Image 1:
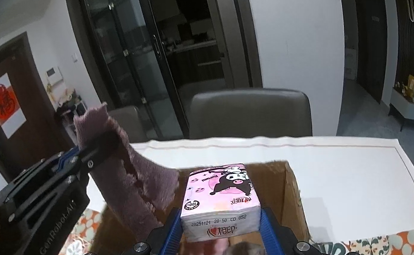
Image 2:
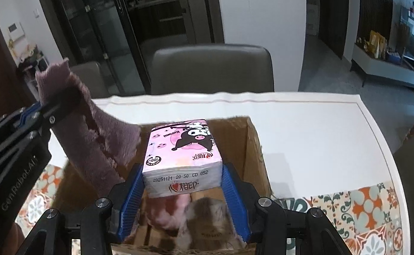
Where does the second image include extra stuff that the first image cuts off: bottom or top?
bottom
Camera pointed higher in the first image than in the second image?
yes
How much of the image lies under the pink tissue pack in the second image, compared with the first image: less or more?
more
